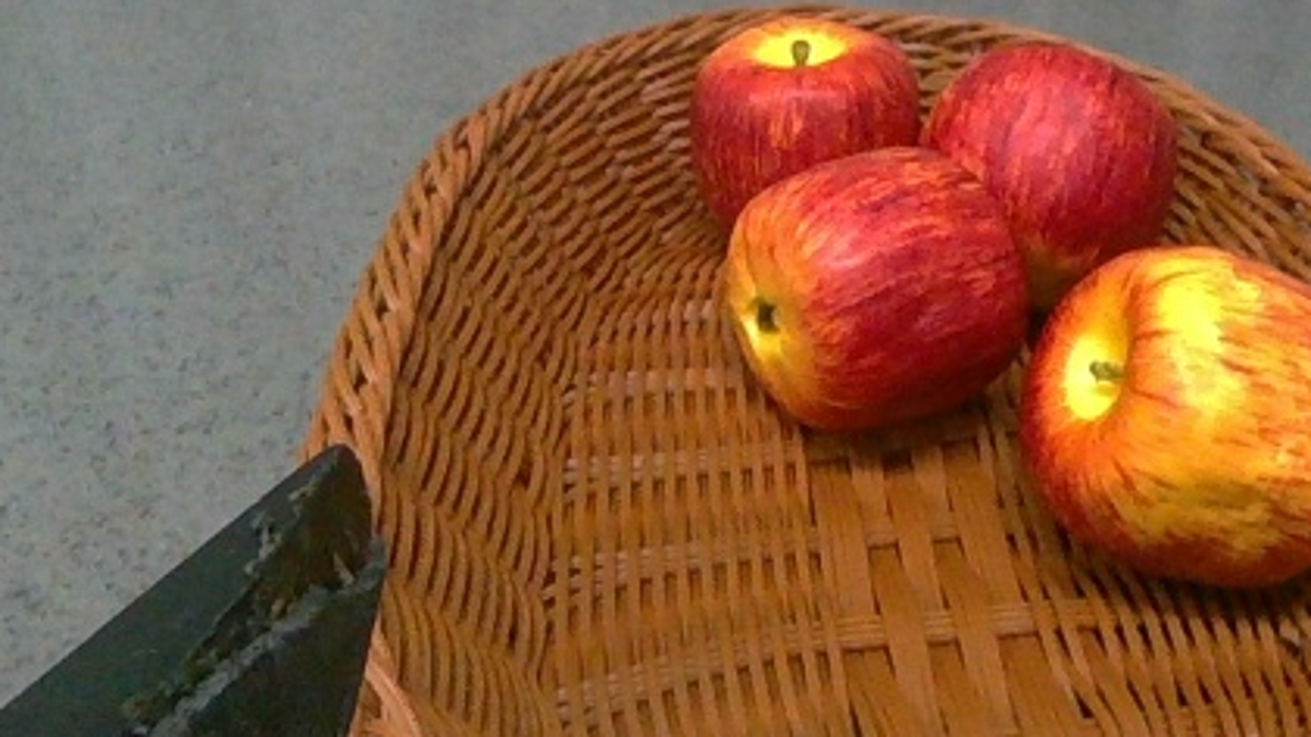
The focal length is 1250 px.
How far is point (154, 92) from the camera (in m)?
0.501
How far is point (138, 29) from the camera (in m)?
0.560
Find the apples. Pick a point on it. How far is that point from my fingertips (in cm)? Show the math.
Where the fingertips would meet: at (884, 429), depth: about 10.2 cm
Apples: at (875, 282), depth: about 27.6 cm
Ahead = object depth - fingertip depth = 27.6 - 10.2 = 17.4 cm
Right of the fingertips: about 1.6 cm
Down from the fingertips: about -0.1 cm
Distance = sqrt(ahead^2 + right^2 + down^2) = sqrt(17.4^2 + 1.6^2 + (-0.1)^2) = 17.5 cm
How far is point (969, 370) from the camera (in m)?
0.287
